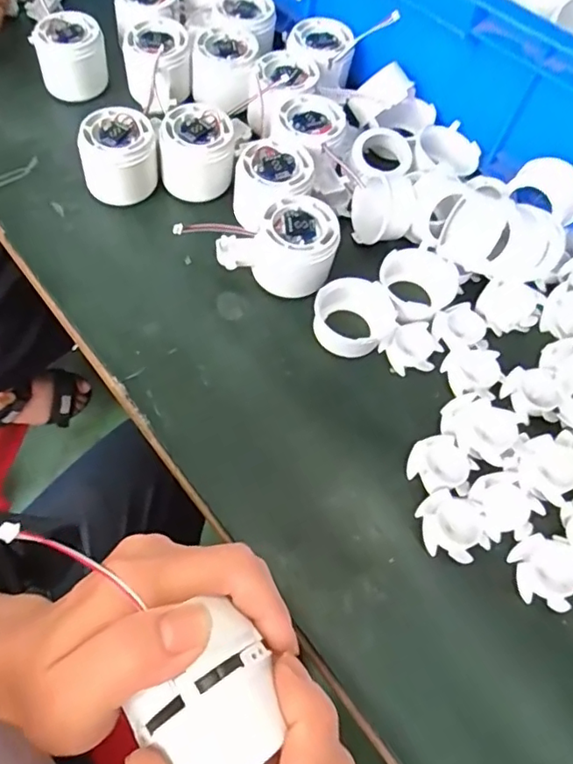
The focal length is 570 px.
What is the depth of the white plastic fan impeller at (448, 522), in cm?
34.0
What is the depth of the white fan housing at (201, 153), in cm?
45.6
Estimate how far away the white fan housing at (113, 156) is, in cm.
45.2
